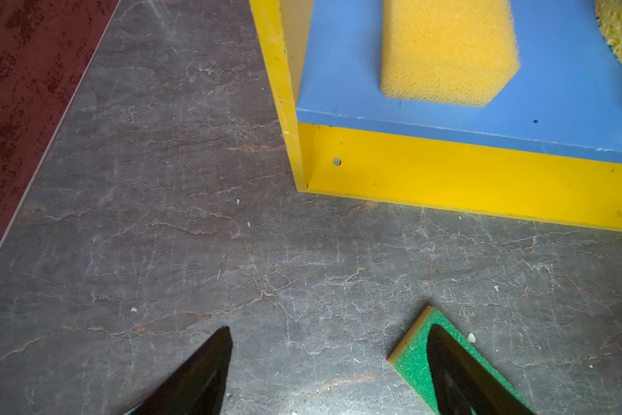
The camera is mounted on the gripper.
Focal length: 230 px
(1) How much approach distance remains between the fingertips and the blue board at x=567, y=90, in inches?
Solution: about 4.2 inches
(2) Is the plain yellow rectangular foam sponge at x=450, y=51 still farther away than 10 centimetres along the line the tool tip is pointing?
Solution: no
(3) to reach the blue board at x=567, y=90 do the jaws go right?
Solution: yes
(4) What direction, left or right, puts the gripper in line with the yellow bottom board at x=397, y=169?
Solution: right
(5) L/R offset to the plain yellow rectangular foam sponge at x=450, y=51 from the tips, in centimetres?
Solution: right: 6.4 centimetres
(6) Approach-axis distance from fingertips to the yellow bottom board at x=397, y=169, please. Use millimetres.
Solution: about 204 millimetres
